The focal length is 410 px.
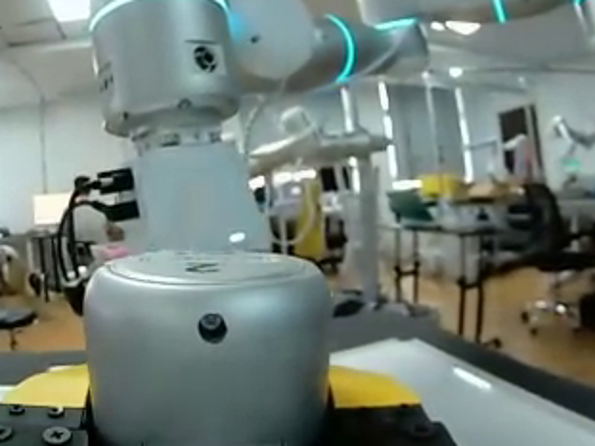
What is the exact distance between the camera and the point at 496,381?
37.1cm

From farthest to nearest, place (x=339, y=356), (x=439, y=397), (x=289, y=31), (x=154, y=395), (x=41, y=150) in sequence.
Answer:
(x=41, y=150)
(x=339, y=356)
(x=439, y=397)
(x=289, y=31)
(x=154, y=395)

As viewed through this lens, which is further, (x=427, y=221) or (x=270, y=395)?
(x=427, y=221)

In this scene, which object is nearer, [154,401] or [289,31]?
[154,401]

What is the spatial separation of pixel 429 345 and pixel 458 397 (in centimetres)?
14.2

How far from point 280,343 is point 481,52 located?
5.36m

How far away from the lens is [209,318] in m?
0.07

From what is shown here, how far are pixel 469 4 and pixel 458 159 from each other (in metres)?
4.58

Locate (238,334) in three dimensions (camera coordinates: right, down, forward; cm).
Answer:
(-1.0, 1.9, 6.8)

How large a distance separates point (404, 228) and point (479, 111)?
3364 mm

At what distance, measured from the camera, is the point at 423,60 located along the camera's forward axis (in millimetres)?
602

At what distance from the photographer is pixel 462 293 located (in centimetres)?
199.4

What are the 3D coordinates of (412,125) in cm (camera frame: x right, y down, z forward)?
(143.3, -115.3, 473.3)

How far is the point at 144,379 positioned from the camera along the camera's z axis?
6.6 centimetres

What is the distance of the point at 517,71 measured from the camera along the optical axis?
475.8 cm

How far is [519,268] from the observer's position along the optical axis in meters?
3.80

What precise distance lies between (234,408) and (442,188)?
189.24 inches

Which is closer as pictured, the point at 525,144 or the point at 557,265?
the point at 557,265

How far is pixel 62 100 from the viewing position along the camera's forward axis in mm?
3825

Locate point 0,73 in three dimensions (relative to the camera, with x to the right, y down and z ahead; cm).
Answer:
(-302.4, -155.2, 317.3)

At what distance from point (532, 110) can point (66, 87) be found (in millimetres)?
6030

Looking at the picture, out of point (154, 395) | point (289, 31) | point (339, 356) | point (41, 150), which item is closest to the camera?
point (154, 395)

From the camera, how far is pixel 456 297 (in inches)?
118.95
